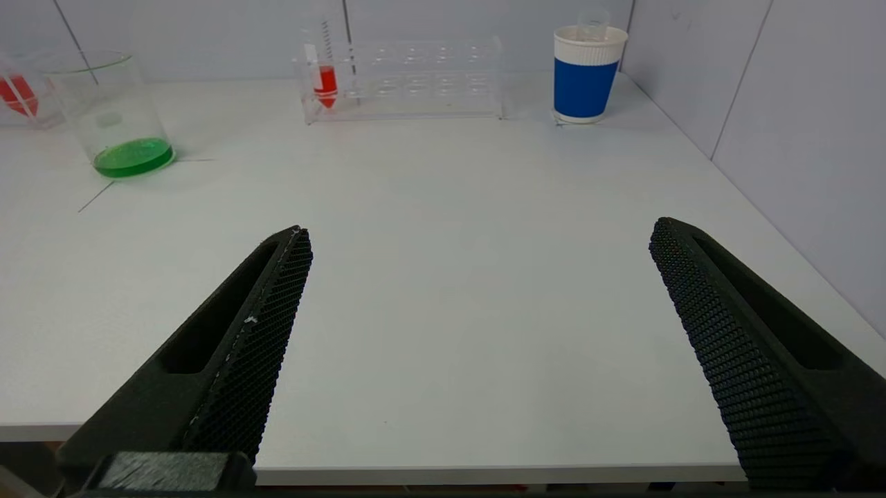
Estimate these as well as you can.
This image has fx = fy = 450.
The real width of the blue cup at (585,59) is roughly 6.3 cm.
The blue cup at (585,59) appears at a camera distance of 46.7 cm.
